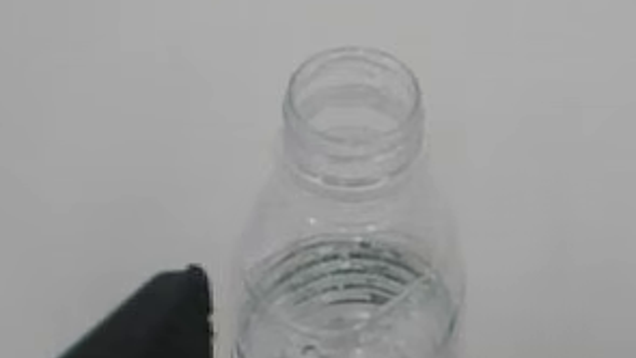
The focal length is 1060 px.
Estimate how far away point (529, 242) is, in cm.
41.6
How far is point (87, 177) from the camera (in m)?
0.416
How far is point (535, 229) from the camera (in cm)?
42.0
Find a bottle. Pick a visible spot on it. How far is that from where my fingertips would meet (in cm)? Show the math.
Where the fingertips would meet: at (460, 308), depth ≈ 12.1 cm
Bottle: at (348, 264), depth ≈ 25.0 cm
Ahead = object depth − fingertip depth = 25.0 − 12.1 = 12.9 cm
Right of the fingertips ≈ -2.8 cm
Down from the fingertips ≈ 1.7 cm
Distance = √(ahead² + right² + down²) = √(12.9² + (-2.8)² + 1.7²) = 13.3 cm
